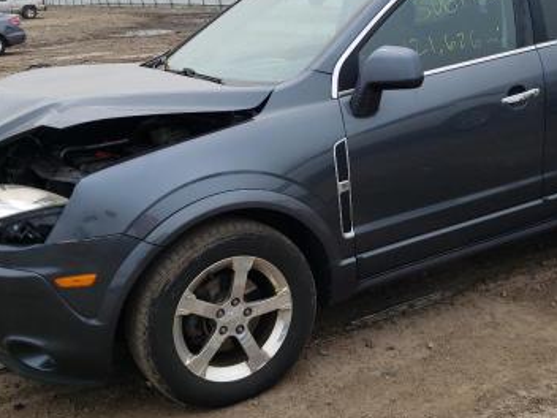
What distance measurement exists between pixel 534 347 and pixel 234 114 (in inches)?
69.8

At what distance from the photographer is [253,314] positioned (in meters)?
3.40

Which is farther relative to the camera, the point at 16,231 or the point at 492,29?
the point at 492,29

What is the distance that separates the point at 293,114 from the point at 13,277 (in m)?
1.26

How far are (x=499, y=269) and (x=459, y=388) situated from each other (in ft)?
4.58

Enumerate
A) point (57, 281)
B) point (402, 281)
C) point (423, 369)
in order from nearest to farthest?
point (57, 281), point (423, 369), point (402, 281)

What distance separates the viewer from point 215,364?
3.46m

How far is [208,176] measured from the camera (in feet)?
10.6

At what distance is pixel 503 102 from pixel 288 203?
1.26 meters

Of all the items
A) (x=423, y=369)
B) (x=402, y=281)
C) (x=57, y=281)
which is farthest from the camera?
(x=402, y=281)

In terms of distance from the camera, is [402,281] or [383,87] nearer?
[383,87]

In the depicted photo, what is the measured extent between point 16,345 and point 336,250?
133 cm

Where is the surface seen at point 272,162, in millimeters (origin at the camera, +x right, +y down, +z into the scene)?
(-21, -190, 3353)

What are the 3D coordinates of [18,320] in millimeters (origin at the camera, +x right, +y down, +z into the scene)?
(-960, 412, 3161)

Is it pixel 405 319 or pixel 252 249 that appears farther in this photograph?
pixel 405 319

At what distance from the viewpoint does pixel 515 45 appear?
3999 mm

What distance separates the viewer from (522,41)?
4.02 m

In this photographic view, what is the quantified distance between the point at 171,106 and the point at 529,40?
6.15ft

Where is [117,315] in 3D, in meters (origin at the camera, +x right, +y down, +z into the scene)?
(-0.60, 0.40, 3.17)

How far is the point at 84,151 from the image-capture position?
139 inches

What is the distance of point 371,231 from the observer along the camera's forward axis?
365 centimetres

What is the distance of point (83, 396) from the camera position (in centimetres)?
370

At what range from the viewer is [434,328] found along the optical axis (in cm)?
406
